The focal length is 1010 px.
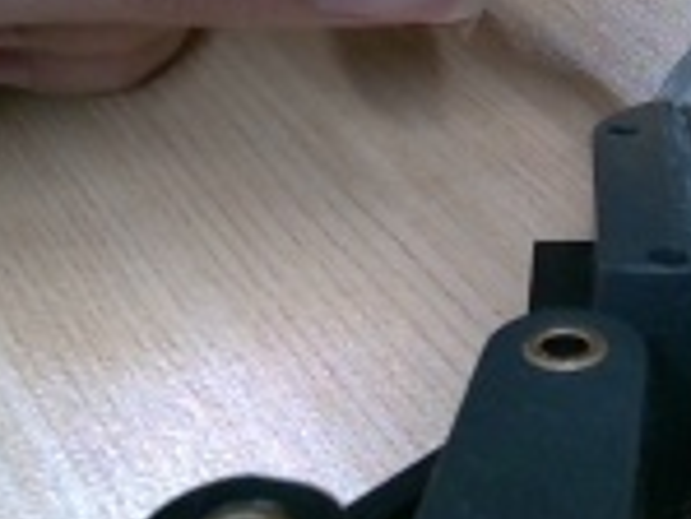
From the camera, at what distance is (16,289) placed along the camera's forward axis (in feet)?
0.50

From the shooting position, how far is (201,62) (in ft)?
0.53

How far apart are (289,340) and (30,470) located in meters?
0.03

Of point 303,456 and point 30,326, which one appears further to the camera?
point 30,326

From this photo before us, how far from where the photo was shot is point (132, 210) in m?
0.15

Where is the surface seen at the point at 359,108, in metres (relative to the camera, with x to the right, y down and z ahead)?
(0.002, -0.022, 0.149)

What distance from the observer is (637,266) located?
0.07 metres

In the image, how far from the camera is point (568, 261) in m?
0.09

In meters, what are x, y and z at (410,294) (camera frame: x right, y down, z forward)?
(0.009, 0.004, 0.132)

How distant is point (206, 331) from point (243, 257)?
11 mm

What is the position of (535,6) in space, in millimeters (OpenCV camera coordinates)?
(28, -38, 147)

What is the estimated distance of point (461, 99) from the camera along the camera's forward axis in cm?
14.4

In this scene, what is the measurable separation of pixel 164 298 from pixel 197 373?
1.3 centimetres

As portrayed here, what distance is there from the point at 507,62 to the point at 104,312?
0.07 m

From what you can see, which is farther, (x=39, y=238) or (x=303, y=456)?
(x=39, y=238)

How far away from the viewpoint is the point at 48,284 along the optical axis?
0.15 metres

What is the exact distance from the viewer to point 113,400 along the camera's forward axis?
13.9 centimetres

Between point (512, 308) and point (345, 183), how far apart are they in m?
0.03

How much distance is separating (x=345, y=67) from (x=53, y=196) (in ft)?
0.15

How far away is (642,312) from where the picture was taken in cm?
7.2
